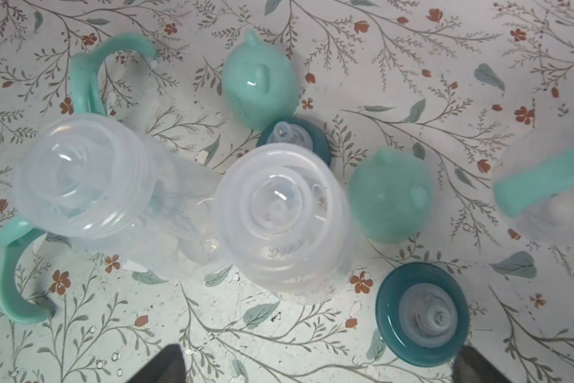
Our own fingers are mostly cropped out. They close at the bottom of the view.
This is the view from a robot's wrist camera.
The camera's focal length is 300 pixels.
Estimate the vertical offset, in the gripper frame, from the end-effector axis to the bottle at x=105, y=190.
up: 3.3 cm
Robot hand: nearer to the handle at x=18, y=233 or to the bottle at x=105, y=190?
the bottle
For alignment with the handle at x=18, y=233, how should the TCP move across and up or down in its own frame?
left: 21.0 cm; down: 2.9 cm
